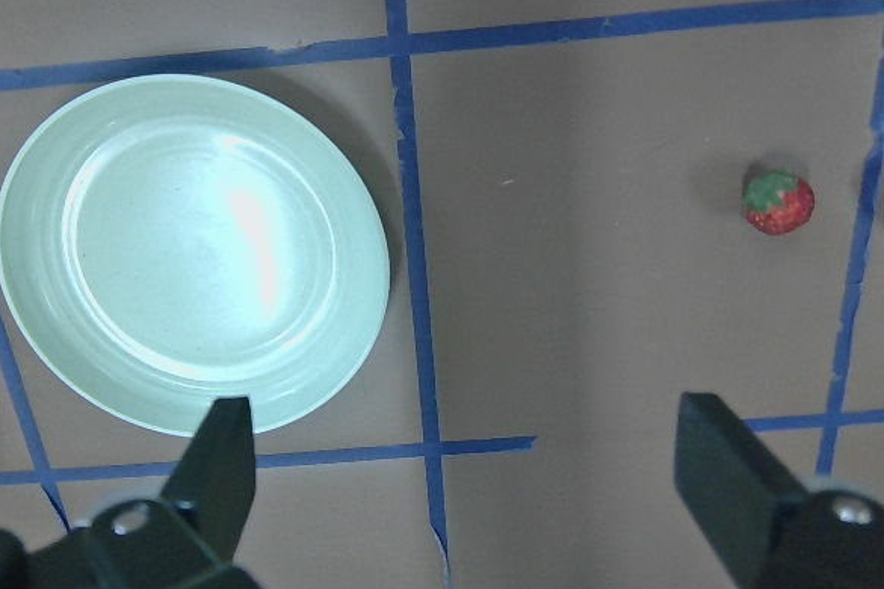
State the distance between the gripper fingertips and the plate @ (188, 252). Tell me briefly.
My estimate: 252 millimetres.

